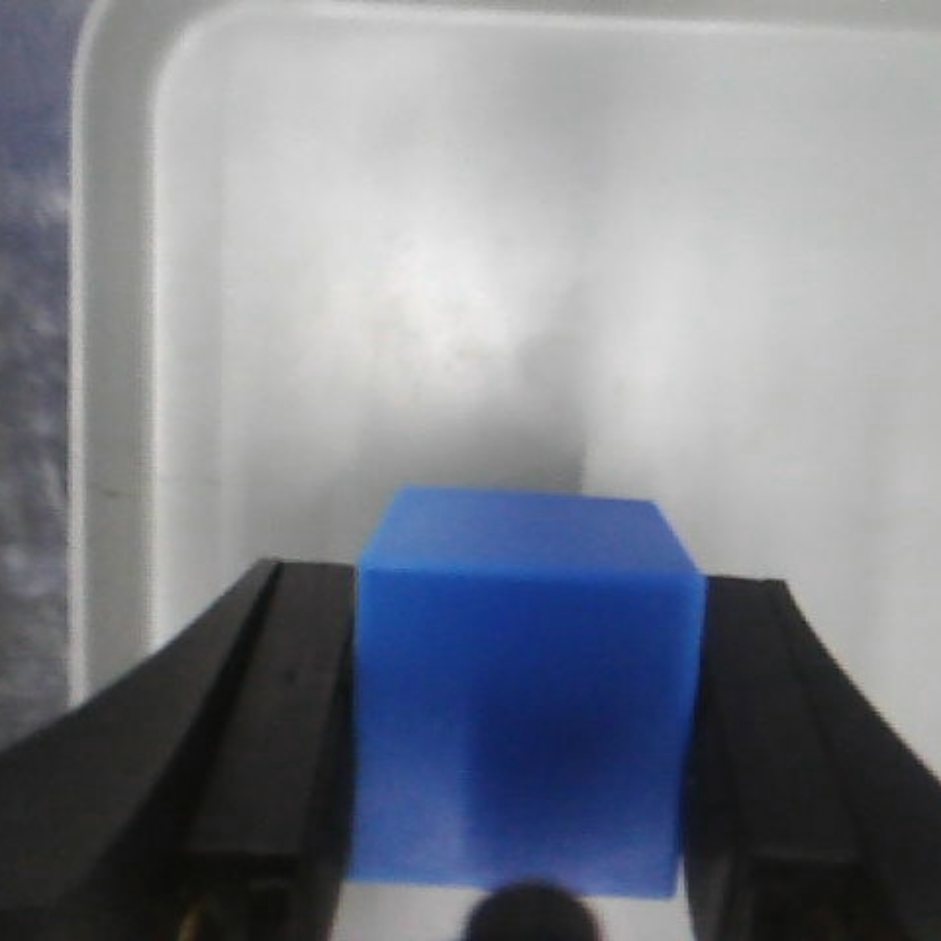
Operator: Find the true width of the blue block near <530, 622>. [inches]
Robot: 1.4 in
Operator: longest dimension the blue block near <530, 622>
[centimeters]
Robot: 4.9 cm
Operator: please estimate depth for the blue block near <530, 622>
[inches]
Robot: 3.9 in
